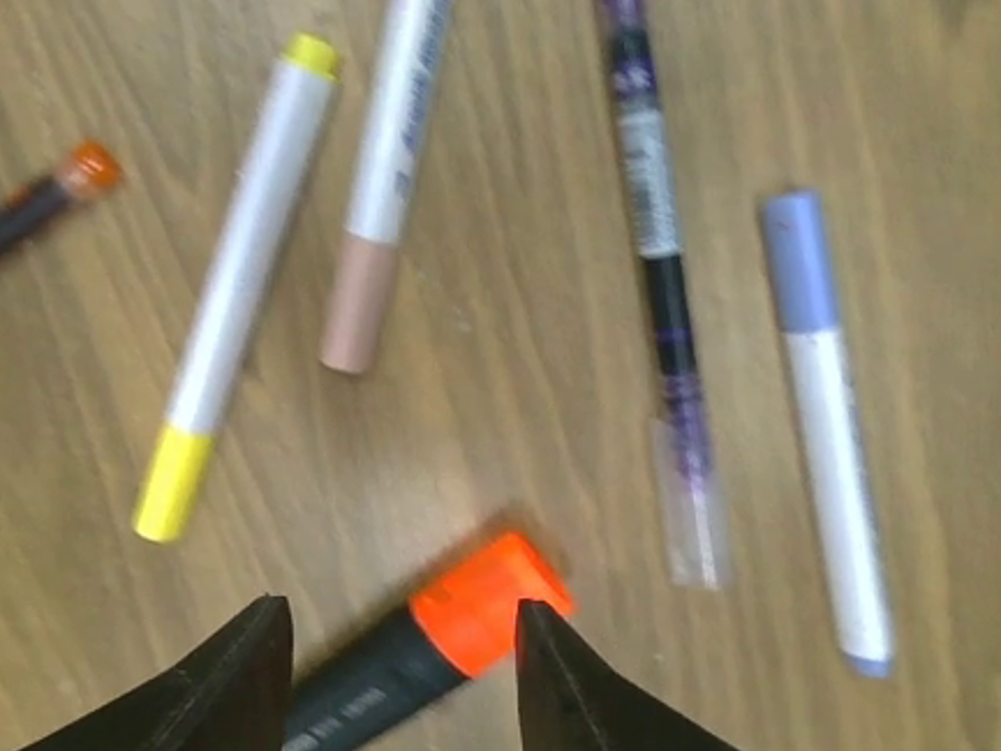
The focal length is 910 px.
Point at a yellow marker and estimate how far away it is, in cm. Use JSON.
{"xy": [303, 79], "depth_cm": 19.4}
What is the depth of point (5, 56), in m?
0.200
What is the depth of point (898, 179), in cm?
20.0
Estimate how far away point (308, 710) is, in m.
0.236
